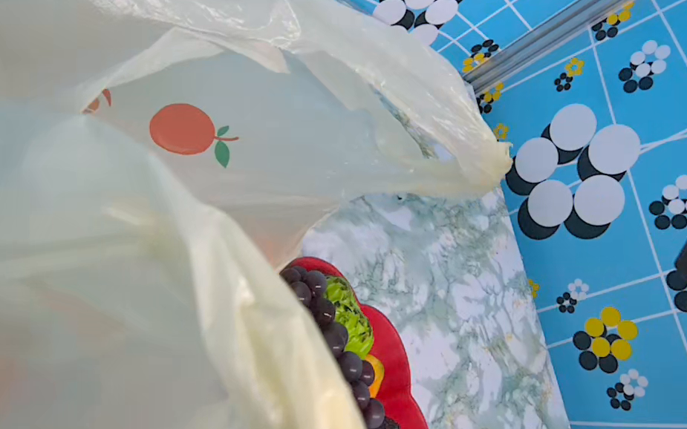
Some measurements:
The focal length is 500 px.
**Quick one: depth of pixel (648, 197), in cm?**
approx. 76.6 centimetres

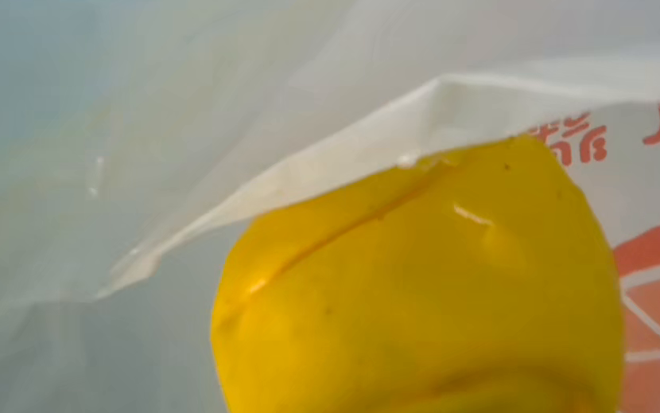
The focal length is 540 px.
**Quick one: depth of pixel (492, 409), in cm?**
approx. 7.3 centimetres

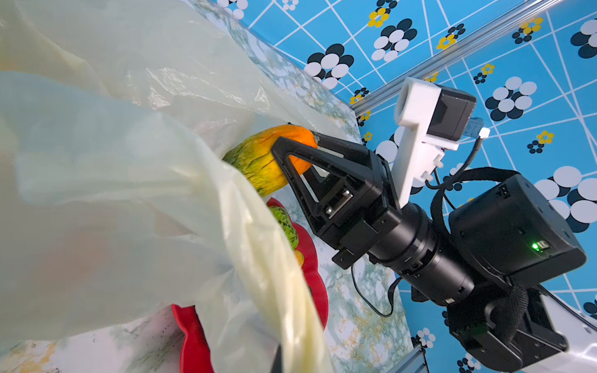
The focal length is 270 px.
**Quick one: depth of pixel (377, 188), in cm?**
approx. 19.9 centimetres

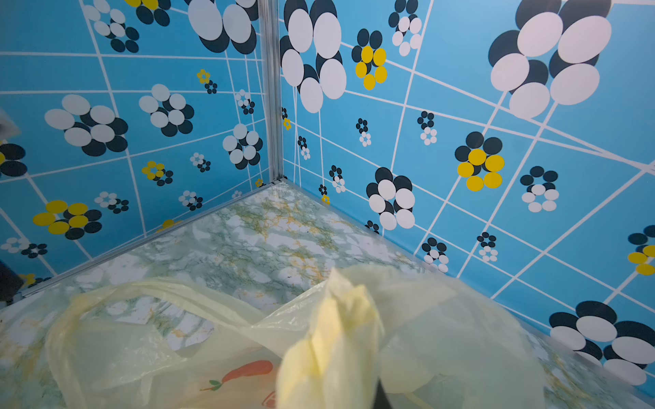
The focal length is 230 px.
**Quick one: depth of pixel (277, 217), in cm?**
approx. 68.5 centimetres

